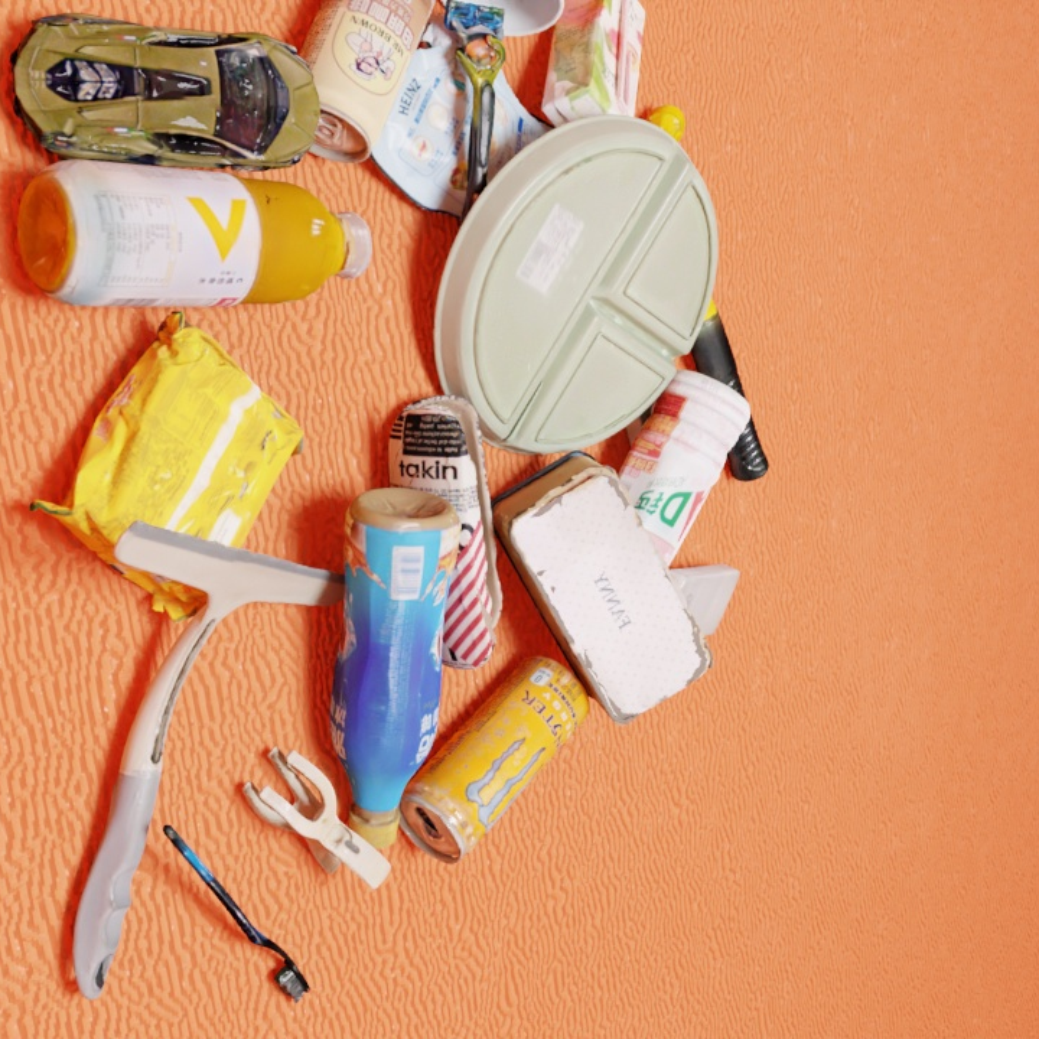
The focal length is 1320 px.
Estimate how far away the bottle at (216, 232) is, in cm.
67.5
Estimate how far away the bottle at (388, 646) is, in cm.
77.5
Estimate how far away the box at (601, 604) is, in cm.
88.1
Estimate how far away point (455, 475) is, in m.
0.779
